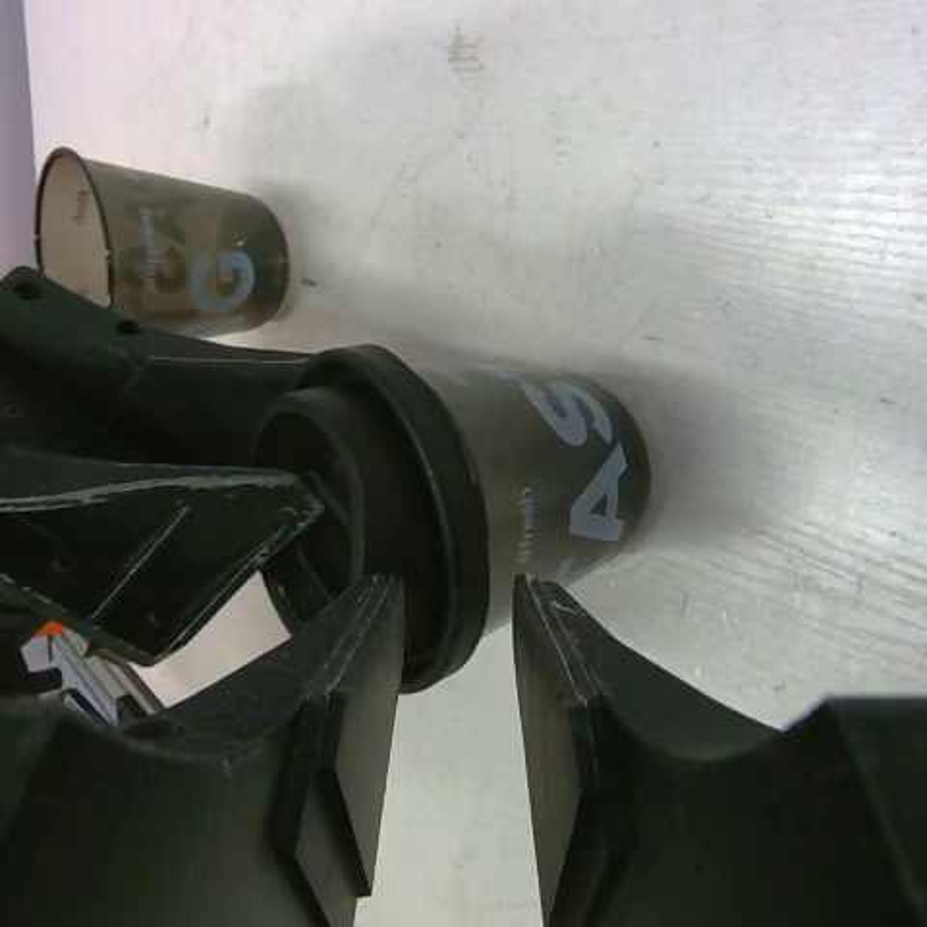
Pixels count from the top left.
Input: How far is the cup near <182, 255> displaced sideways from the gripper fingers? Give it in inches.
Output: Approximately 4.4 in left.
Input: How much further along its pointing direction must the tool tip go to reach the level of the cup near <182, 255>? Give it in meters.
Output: 0.182 m in the pointing direction.
